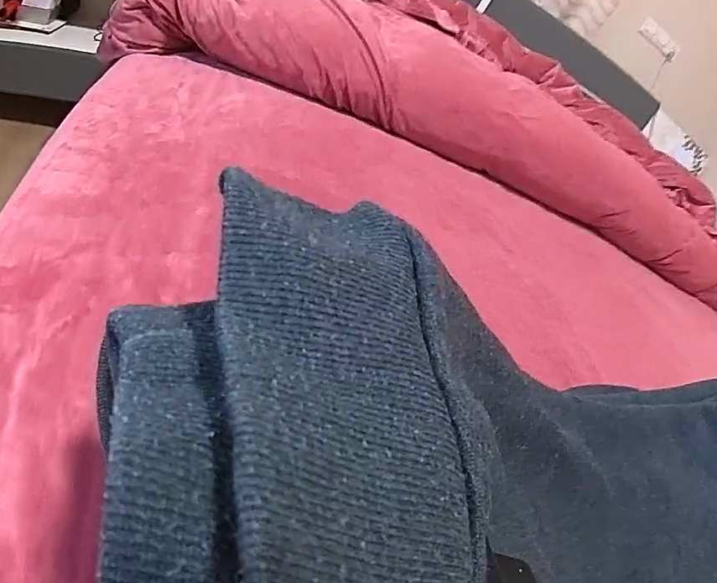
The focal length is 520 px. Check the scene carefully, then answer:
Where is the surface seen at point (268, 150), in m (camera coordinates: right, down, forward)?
(-0.107, -0.171, 0.597)

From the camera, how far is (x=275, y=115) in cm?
69.2

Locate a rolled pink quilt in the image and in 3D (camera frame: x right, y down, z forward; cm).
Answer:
(418, 70), at (9.6, -37.6, 80.6)

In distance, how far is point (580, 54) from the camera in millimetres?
1744

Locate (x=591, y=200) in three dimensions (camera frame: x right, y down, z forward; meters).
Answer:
(0.461, -0.196, 0.945)

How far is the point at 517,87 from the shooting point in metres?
0.898

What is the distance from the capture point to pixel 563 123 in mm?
911

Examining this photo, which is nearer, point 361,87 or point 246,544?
point 246,544

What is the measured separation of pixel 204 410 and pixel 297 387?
0.047 feet

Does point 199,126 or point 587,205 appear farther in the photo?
point 587,205

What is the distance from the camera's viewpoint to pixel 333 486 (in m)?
0.068

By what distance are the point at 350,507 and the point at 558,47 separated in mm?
2070

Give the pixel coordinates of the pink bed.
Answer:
(57, 262)

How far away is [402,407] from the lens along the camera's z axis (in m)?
0.082

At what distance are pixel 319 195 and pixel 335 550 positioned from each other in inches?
20.60

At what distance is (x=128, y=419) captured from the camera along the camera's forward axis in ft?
0.220

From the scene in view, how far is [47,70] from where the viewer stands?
1.183 metres

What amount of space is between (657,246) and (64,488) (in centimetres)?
117.7

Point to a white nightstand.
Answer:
(40, 11)

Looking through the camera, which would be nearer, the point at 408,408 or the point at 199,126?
the point at 408,408
